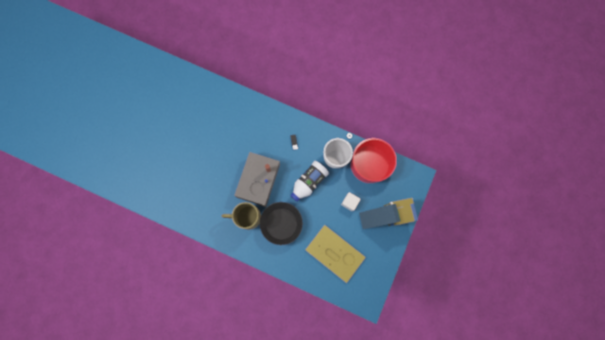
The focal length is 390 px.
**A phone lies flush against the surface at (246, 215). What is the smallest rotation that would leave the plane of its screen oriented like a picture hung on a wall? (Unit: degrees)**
~90°.

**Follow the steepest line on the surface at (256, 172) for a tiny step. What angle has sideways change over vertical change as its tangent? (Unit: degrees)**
~90°.

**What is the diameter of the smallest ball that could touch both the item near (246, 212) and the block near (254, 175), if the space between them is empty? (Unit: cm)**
~1cm.

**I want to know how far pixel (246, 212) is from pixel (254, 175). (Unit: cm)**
~12cm.

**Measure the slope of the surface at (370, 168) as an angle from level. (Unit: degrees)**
~0°.

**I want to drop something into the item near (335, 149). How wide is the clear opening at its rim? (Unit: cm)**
~8cm.

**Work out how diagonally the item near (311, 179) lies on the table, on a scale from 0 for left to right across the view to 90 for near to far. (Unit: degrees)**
~49°.

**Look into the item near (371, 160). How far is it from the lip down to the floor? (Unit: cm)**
~7cm.

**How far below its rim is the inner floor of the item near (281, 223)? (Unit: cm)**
~3cm.

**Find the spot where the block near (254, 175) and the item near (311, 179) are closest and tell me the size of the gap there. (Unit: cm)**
~6cm.

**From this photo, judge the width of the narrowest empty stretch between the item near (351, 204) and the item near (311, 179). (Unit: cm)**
~8cm.

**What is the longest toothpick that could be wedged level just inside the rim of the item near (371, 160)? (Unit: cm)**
~12cm.

